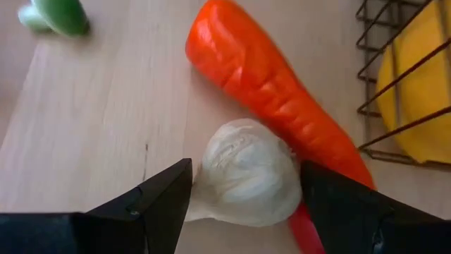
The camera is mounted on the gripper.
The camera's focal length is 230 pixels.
Find the true width of the white garlic. Measure in millimeters. Use a full sentence.
Answer: The true width of the white garlic is 40 millimetres.
